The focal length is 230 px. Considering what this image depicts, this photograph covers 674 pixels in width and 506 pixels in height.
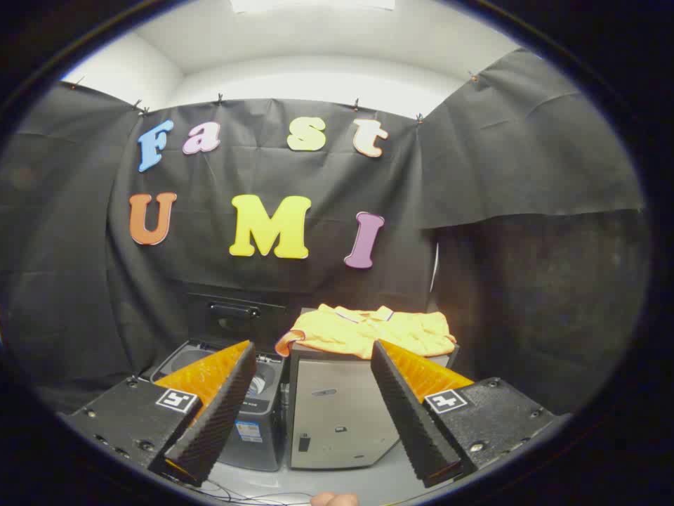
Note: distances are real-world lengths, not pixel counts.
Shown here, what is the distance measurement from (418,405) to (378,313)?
0.615 m

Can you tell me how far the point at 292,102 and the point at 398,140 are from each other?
0.637 meters

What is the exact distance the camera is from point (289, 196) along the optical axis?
98.5 centimetres

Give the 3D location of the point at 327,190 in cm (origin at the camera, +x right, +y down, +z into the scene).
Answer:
(-4.1, -33.7, 102.2)

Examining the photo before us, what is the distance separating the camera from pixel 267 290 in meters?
1.007

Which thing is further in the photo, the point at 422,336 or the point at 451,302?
the point at 451,302

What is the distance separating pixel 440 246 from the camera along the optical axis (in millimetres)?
1055

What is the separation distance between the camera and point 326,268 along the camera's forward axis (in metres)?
1.045

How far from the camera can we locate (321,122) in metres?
0.999

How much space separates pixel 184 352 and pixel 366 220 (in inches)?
39.26

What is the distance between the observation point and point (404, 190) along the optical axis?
3.601ft

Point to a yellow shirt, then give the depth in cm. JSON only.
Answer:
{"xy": [369, 330], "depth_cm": 53.4}

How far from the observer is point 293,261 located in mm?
1010

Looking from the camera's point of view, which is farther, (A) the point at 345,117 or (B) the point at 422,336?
(A) the point at 345,117

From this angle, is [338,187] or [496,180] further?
[338,187]

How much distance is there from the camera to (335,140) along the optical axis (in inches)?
40.50

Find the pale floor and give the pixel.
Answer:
(354,485)

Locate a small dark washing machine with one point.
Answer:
[255, 429]

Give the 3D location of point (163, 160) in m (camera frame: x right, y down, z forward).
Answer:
(-0.906, -0.576, 0.829)

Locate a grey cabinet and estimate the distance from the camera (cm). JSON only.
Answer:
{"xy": [340, 414], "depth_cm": 44.2}

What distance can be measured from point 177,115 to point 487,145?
1532mm
